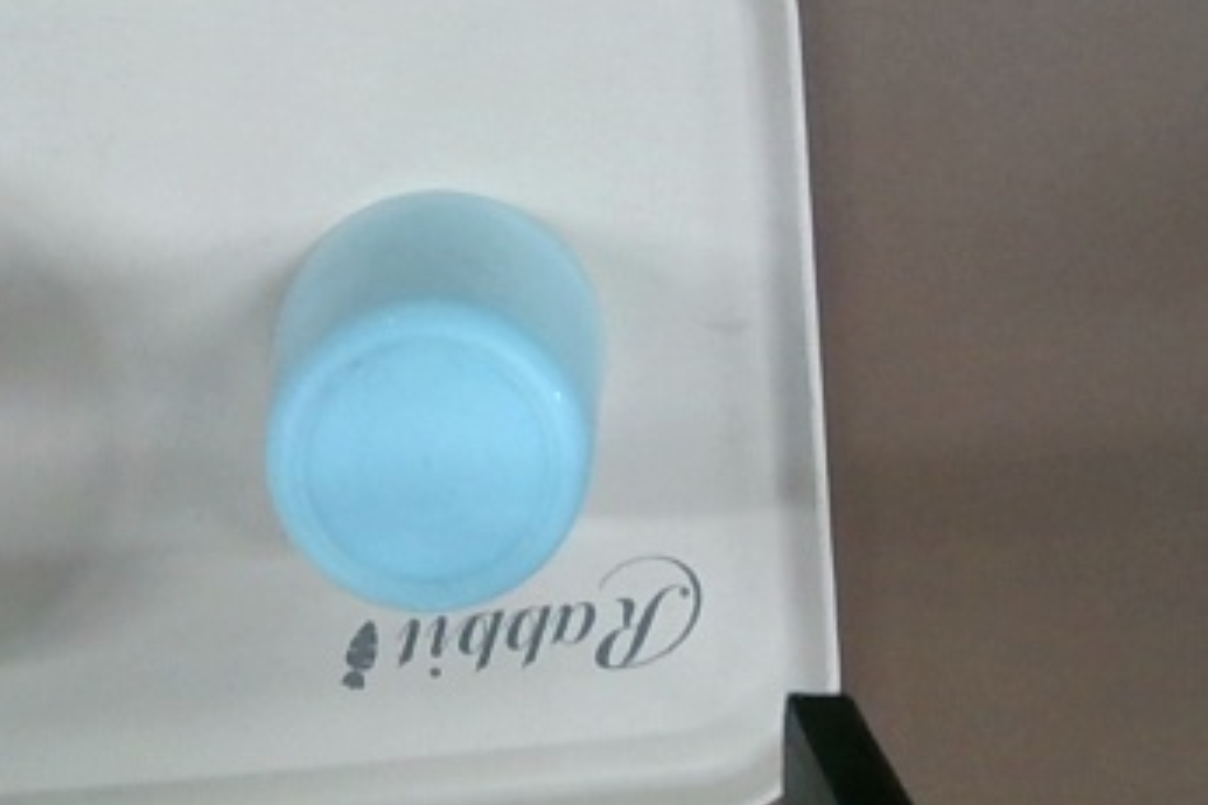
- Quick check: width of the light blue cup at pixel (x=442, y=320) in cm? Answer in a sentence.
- It measures about 5.4 cm.
